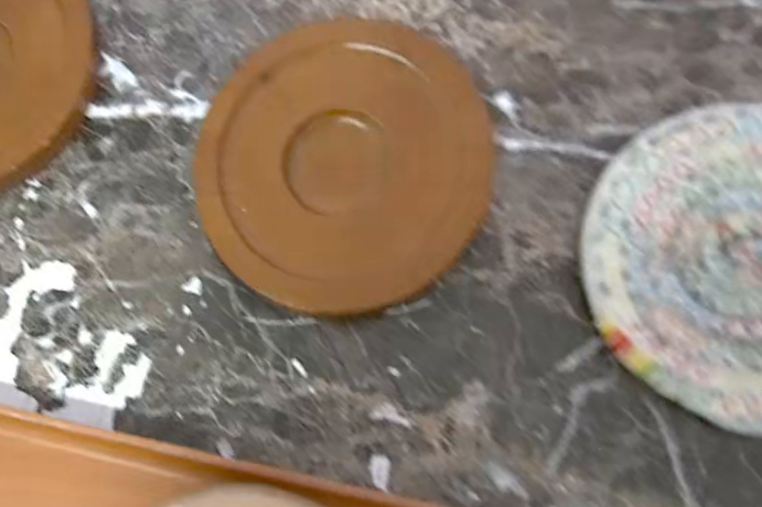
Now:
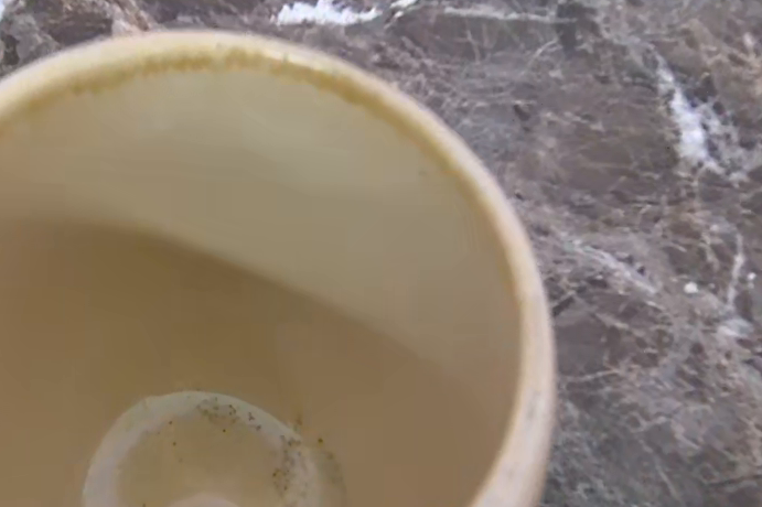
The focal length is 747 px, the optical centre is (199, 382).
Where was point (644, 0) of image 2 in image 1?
out of view
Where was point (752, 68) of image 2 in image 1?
out of view
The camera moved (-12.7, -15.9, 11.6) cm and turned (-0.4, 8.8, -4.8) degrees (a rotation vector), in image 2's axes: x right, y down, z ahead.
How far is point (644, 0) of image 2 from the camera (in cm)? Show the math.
Same point in image 1: out of view, so can't triangulate
Estimated depth ~ 20.8 cm
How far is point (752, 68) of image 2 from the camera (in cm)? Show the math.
Same point in image 1: out of view, so can't triangulate
Estimated depth ~ 20.4 cm
